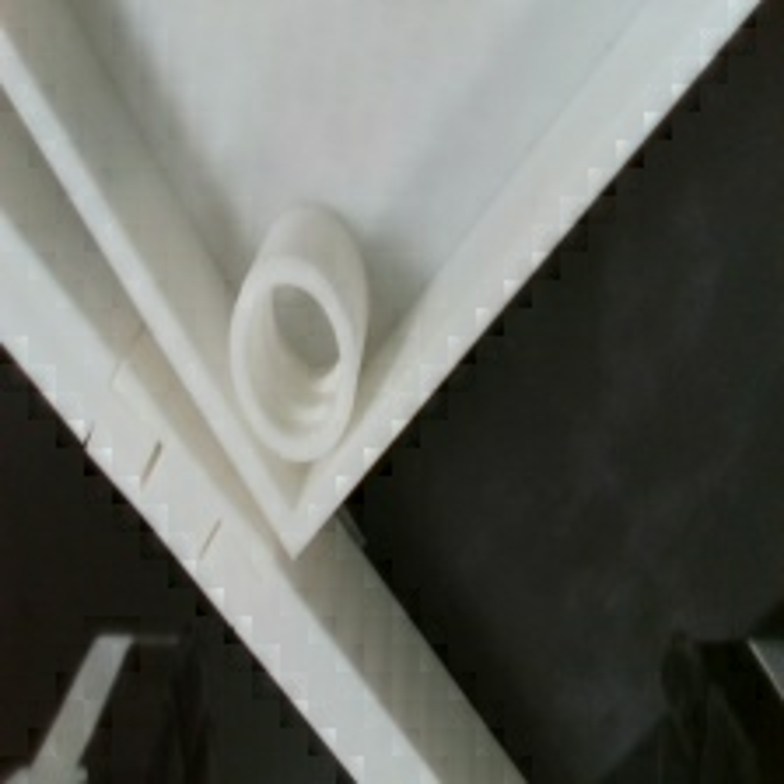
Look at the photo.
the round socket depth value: 6 in
